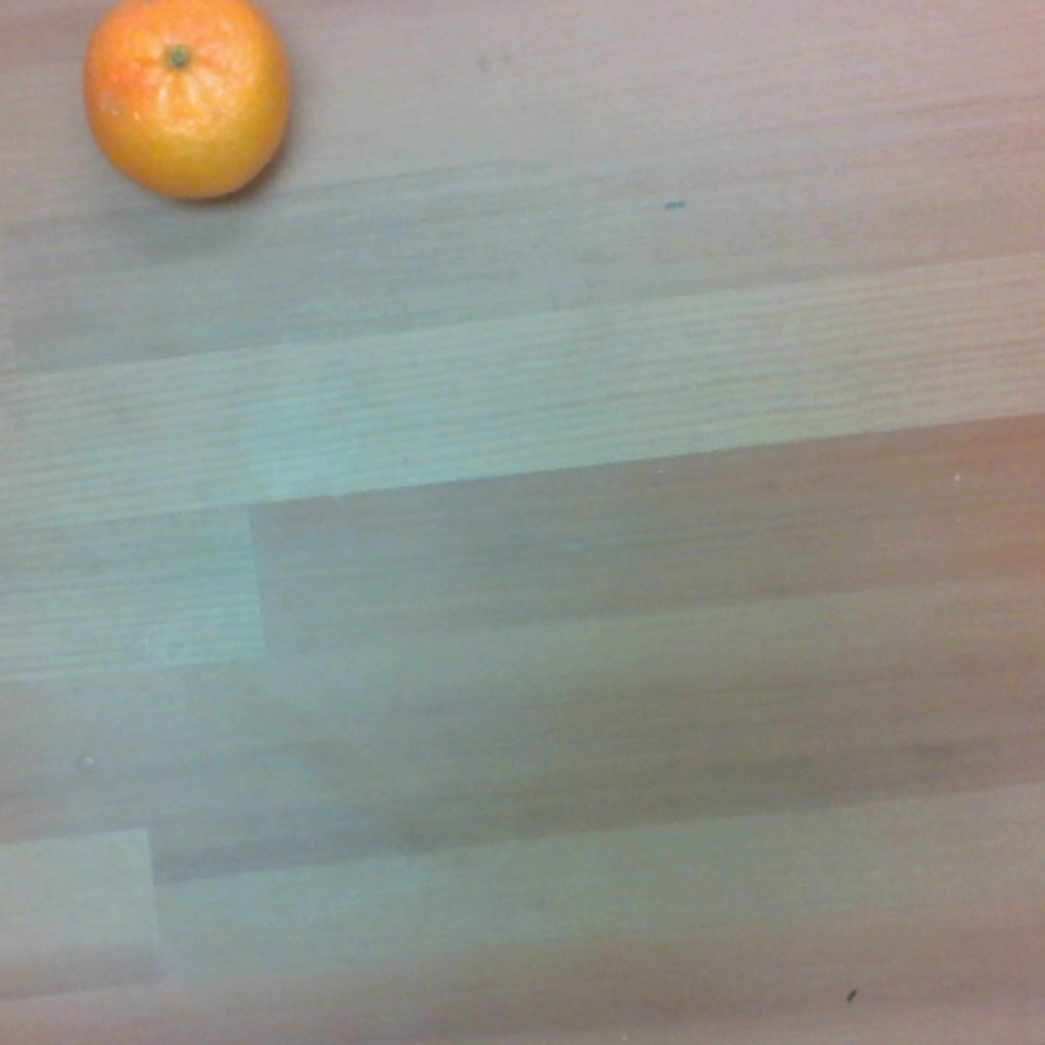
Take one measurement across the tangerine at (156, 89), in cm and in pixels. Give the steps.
Physical span: about 5.3 cm
Endpoints: (84, 89), (287, 89)
Apparent span = 287 - 84 = 203 px
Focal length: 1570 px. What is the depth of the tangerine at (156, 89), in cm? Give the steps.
Distance = focal length * physical span / apparent span = 1570 * 5.3 / 203 = 41.0 cm
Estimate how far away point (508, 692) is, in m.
0.431
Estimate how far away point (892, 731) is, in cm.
42.9
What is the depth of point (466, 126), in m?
0.439
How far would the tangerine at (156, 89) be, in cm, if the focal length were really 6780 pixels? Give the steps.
Distance = focal length * physical span / apparent span = 6780 * 5.3 / 203 = 177.0 cm
